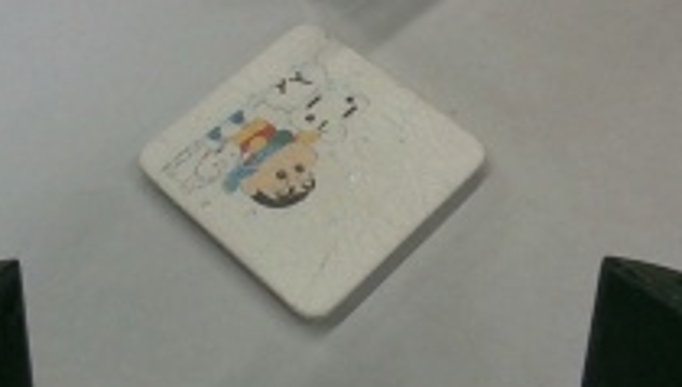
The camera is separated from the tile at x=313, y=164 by 6.2 inches.
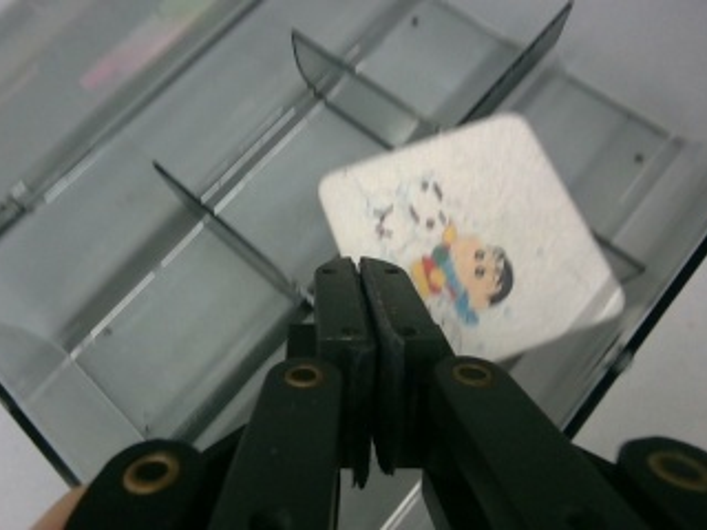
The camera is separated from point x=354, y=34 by 7.1 inches.
